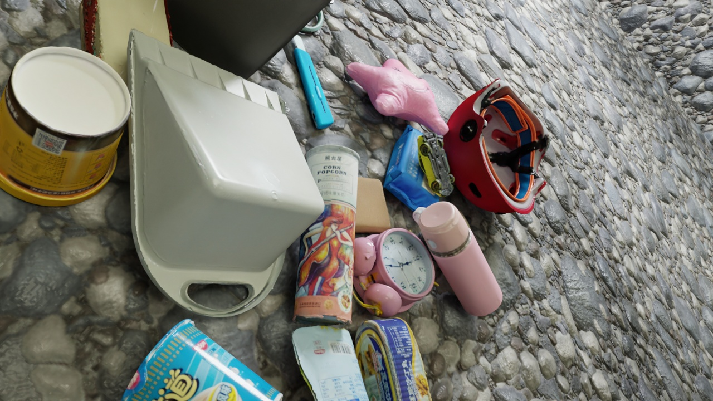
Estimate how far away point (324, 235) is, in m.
0.59
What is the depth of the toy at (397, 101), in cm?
88.8
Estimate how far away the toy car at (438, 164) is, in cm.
80.4
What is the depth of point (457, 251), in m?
0.72
